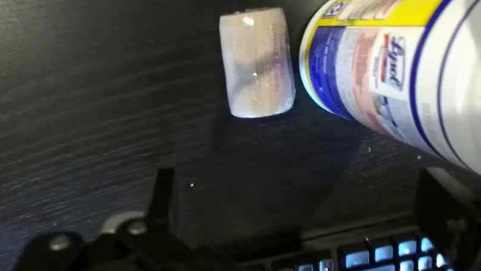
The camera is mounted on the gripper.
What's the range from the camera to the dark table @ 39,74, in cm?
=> 33.3
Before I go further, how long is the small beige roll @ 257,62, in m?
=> 0.083
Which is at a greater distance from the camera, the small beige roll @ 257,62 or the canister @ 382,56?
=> small beige roll
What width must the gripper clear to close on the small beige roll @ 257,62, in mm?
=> 53
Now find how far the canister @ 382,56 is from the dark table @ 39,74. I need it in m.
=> 0.242
